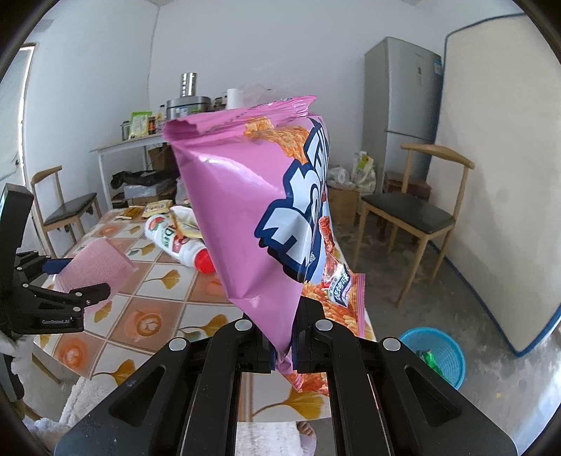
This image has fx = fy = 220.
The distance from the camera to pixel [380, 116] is 1.518 m.
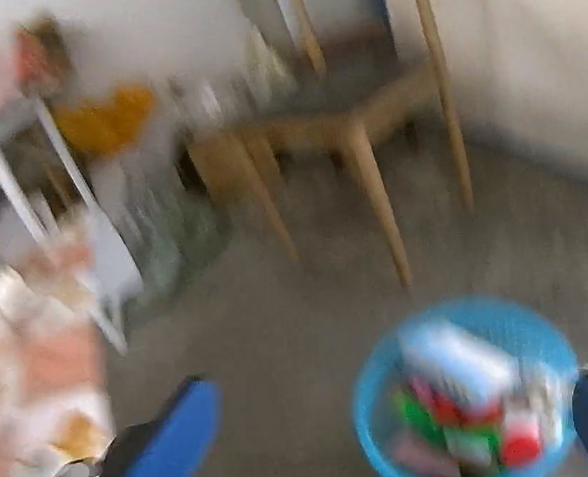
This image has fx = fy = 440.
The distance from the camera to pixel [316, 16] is 1.581 m.
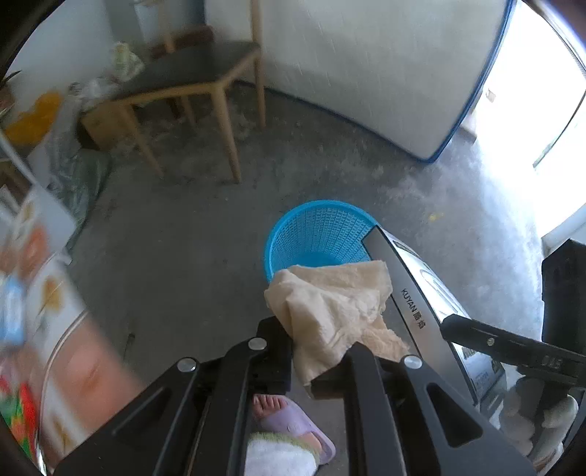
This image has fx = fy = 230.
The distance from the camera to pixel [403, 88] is 0.616 m.
